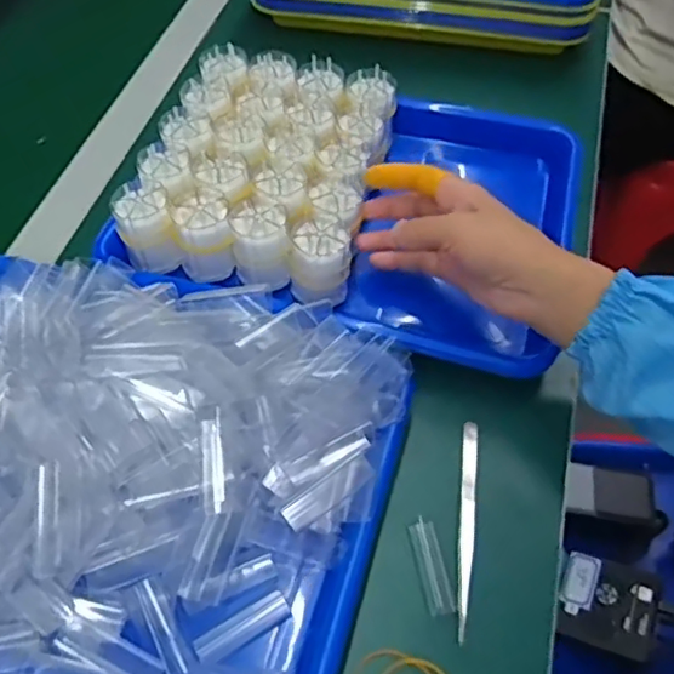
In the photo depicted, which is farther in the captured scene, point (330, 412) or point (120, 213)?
point (120, 213)

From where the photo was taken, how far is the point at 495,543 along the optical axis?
0.42 meters

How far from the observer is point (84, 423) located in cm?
38.9

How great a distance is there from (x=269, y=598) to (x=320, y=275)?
206 millimetres

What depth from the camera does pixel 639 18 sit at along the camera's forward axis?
38.05 inches

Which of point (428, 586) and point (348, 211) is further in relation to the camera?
point (348, 211)

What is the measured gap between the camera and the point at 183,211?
47.5cm

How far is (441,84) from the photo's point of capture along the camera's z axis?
76.2 cm

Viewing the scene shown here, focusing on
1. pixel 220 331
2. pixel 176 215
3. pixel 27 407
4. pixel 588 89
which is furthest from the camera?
pixel 588 89

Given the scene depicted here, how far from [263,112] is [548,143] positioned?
0.782 feet

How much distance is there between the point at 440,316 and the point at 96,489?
273 mm

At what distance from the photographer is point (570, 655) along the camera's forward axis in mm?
638

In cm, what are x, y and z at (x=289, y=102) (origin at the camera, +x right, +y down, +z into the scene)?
(-3.8, -18.6, 55.3)

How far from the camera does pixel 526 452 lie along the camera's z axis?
17.61 inches

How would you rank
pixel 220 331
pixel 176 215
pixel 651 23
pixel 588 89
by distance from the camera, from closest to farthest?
pixel 220 331 < pixel 176 215 < pixel 588 89 < pixel 651 23

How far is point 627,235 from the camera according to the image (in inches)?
46.50

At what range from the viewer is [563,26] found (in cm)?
68.4

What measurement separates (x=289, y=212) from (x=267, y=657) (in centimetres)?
28.1

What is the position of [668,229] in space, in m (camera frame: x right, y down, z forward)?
(0.547, -0.177, 1.151)

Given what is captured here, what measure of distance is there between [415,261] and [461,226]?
67mm

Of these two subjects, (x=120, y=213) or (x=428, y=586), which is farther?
(x=120, y=213)

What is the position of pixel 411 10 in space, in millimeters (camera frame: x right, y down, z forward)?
(76, -335, 716)
